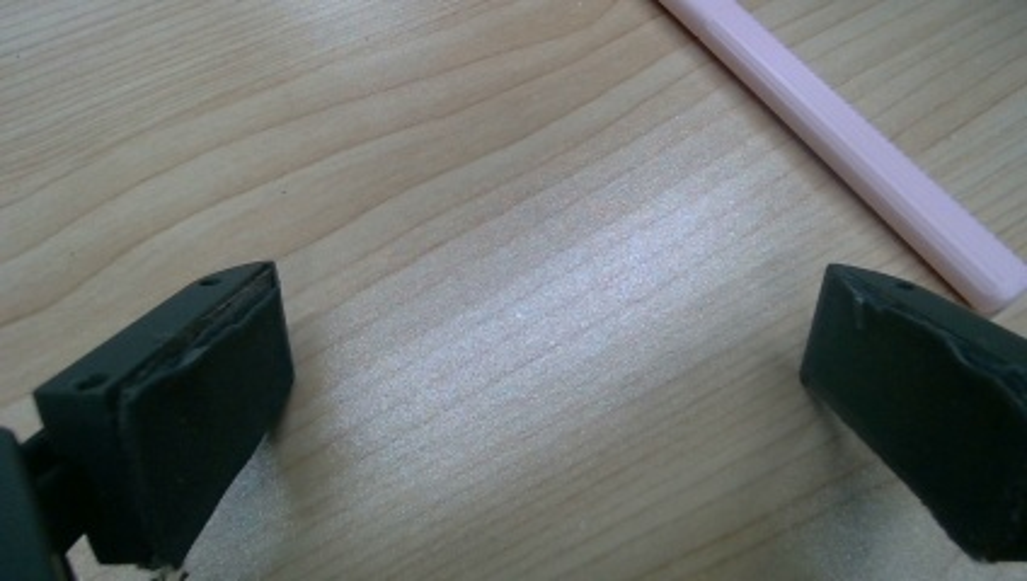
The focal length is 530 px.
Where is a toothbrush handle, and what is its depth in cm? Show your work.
Position in the image: (848, 146)
Opposite edges: (827, 160), (865, 119)
Span in pixels = sqrt((865 - 827)^2 + (160 - 119)^2) = 56 px
Actual span: about 1.2 cm
Distance from the camera = focal length * actual span / span in pixels = 530 * 1.2 / 56 = 11.4 cm
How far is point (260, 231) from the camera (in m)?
0.109
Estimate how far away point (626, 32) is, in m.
0.132
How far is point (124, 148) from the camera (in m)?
0.116
